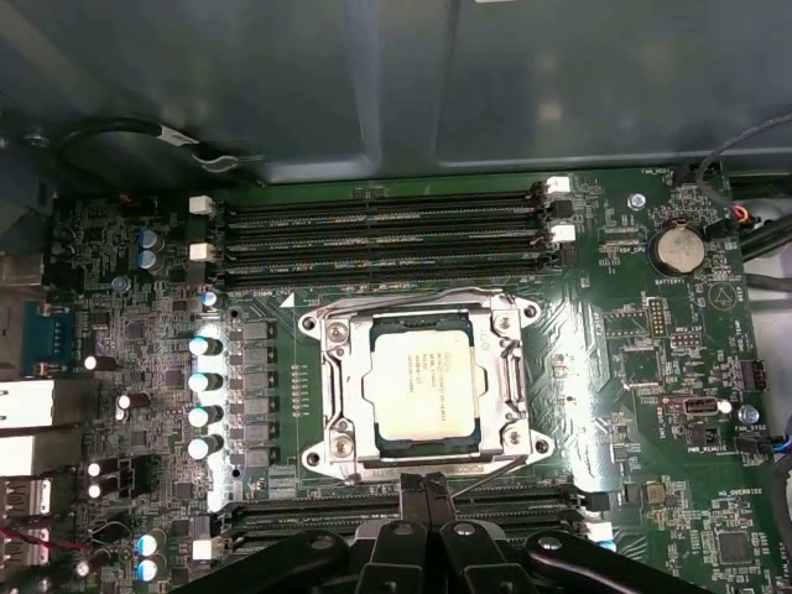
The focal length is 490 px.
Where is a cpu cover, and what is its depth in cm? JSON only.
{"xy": [339, 373], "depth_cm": 20.1}
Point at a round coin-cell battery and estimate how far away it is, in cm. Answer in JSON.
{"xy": [676, 249], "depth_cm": 20.7}
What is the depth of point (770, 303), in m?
0.225
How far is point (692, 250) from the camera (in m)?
0.207
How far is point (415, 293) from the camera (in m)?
0.209
